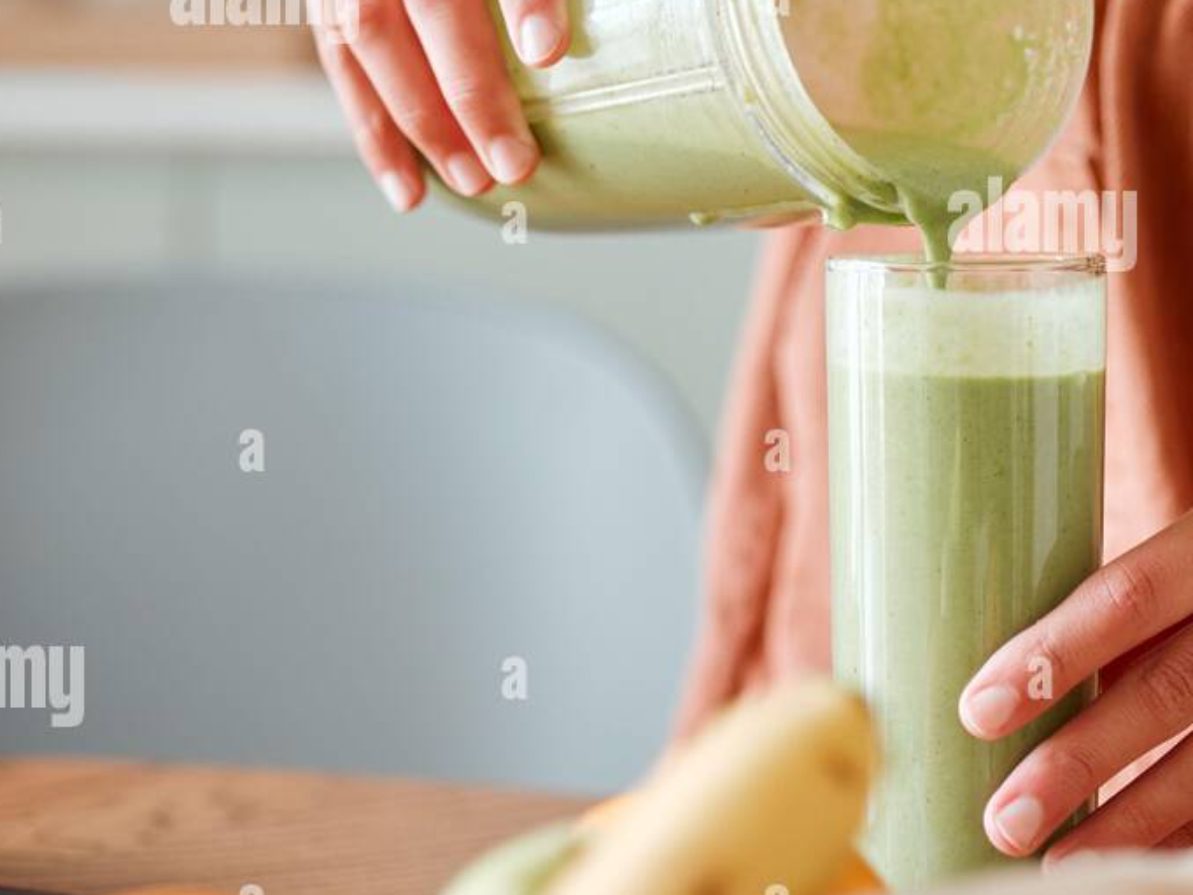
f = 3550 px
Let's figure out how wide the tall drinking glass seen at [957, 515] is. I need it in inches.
It measures about 2.7 inches.
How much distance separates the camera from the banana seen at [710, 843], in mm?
Depth: 641 millimeters.
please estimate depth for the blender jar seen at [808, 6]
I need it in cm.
Estimated at 91.8 centimeters.
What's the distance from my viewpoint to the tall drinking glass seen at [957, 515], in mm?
Depth: 910 millimeters.
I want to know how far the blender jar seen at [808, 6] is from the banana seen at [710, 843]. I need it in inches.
They're about 12.9 inches apart.
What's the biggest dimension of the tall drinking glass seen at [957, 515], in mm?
close to 161 millimeters
